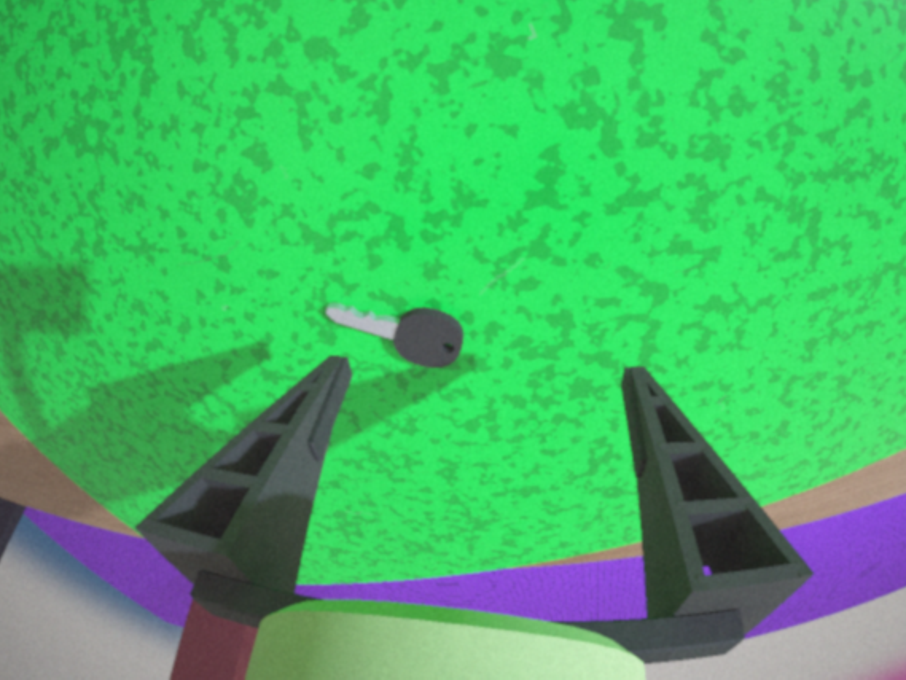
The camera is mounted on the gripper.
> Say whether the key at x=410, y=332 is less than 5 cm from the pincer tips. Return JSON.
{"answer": true}
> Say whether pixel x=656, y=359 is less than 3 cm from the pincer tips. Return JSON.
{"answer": false}
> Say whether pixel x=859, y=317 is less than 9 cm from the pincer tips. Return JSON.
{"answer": false}
